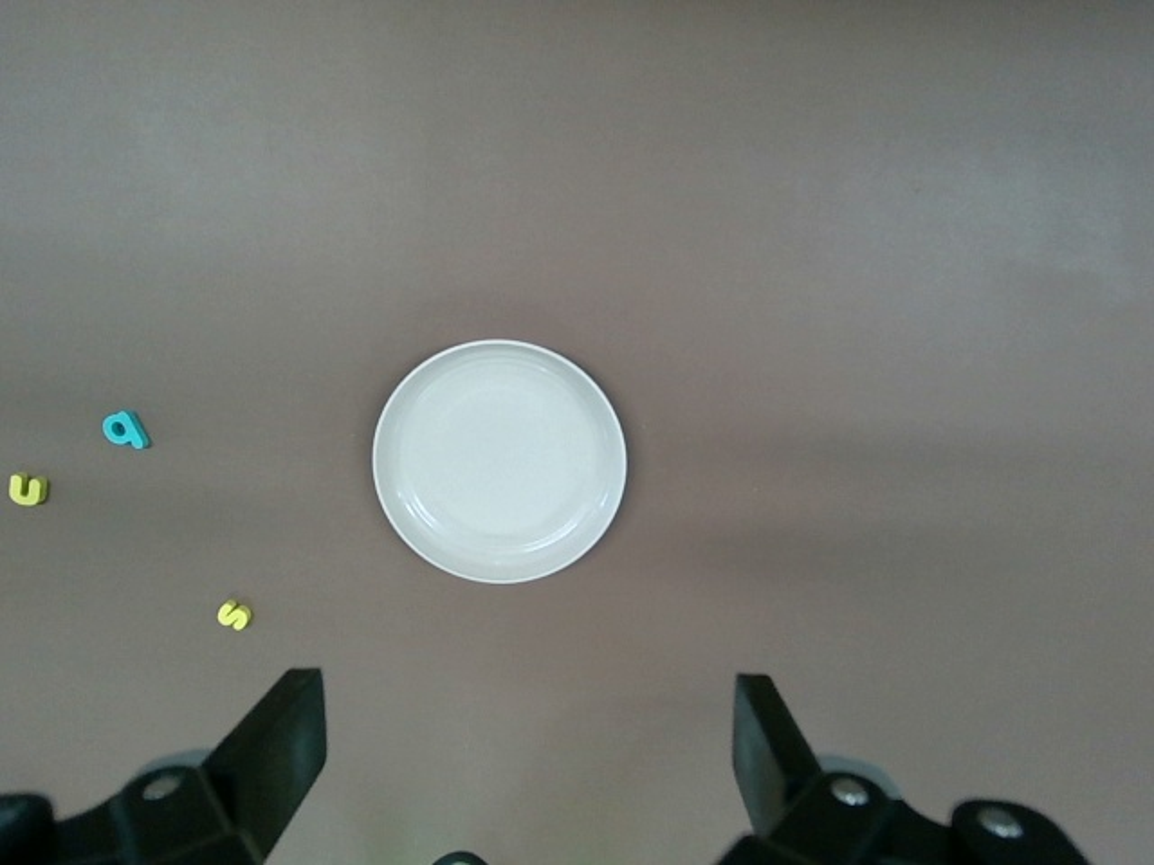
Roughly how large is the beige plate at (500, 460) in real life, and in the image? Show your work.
True size ≈ 20.0 cm
Edges: (372, 462), (626, 462)
Apparent size = 626 − 372 = 254 px
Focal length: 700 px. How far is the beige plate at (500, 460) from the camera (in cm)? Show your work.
Depth = focal length × true size ÷ apparent size = 700 × 20.0 ÷ 254 = 55.1 cm
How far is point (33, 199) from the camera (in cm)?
51.8
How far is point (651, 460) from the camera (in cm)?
57.8
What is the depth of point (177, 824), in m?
0.098
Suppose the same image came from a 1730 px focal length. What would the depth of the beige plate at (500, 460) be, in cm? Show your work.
Depth = focal length × true size ÷ apparent size = 1730 × 20.0 ÷ 254 = 136.2 cm
